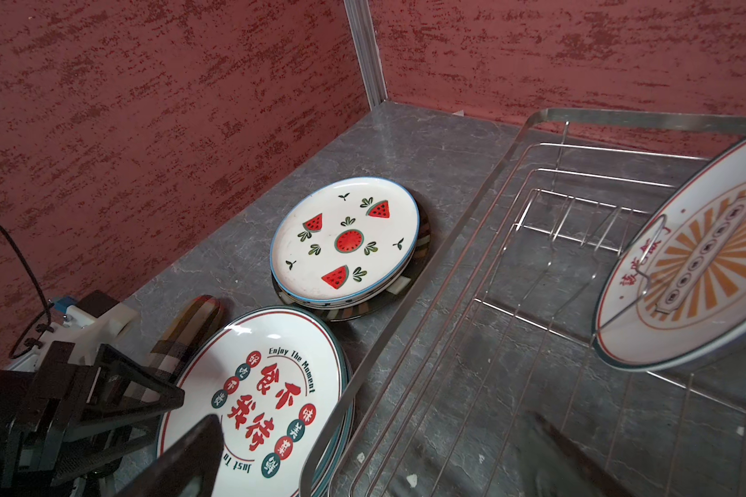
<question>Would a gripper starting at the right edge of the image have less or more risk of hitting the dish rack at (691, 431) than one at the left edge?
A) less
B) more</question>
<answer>B</answer>
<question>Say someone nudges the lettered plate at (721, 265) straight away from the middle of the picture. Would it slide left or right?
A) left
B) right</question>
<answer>B</answer>
